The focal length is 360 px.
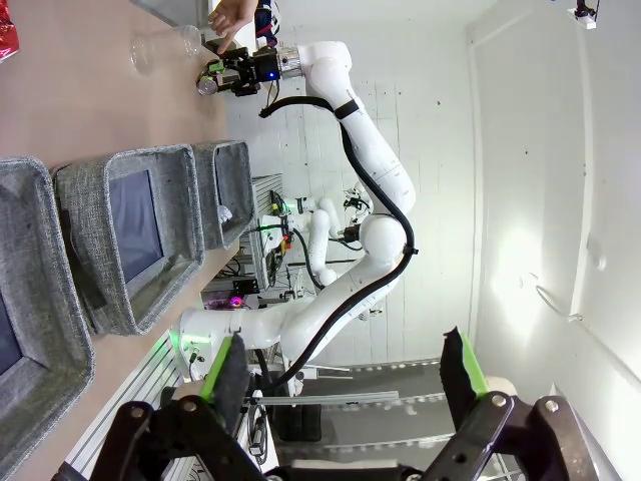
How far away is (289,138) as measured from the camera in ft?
11.11

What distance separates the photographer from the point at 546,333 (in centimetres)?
225.5

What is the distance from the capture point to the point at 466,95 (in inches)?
126.47

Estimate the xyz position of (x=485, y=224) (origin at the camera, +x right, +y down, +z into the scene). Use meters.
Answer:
(1.610, -0.214, 3.377)

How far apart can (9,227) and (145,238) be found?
11.69 inches

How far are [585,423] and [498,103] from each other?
2.58 meters

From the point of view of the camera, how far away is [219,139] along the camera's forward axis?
969 millimetres

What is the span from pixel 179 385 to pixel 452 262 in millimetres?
3344

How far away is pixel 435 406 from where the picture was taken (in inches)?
137.58

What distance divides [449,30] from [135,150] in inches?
142.50

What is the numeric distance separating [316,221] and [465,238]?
7.330 feet

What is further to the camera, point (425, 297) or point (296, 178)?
point (425, 297)

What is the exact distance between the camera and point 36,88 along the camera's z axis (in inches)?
11.50

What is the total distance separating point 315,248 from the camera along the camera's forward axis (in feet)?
6.58

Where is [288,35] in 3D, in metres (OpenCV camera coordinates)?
(-0.333, -2.030, 3.087)

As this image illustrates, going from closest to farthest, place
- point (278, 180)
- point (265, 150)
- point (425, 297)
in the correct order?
1. point (278, 180)
2. point (265, 150)
3. point (425, 297)

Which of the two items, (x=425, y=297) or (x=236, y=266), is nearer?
(x=236, y=266)

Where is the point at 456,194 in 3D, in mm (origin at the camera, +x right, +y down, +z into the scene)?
(1350, -525, 3510)

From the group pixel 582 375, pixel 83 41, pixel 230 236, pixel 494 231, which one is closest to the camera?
pixel 83 41

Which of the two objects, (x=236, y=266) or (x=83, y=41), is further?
(x=236, y=266)

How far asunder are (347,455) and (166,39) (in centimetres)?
335.2

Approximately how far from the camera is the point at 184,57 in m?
0.54

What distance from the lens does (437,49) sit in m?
3.08
